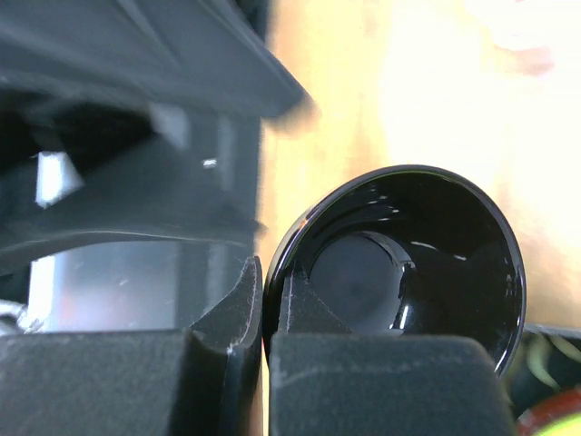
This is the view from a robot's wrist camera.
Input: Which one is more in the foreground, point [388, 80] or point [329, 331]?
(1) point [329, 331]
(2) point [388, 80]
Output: (1) point [329, 331]
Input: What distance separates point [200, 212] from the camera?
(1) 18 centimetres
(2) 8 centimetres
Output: (1) 18 centimetres
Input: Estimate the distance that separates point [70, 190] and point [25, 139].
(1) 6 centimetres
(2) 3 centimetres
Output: (2) 3 centimetres
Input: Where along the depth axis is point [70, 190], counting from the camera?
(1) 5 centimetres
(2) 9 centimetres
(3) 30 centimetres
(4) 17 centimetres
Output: (4) 17 centimetres
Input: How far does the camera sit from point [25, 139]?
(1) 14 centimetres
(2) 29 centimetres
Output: (1) 14 centimetres
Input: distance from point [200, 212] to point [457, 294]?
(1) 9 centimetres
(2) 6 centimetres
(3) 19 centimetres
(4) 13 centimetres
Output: (4) 13 centimetres
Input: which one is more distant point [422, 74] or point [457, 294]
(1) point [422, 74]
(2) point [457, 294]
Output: (1) point [422, 74]
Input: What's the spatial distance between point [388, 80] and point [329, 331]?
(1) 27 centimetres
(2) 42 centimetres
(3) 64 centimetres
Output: (1) 27 centimetres
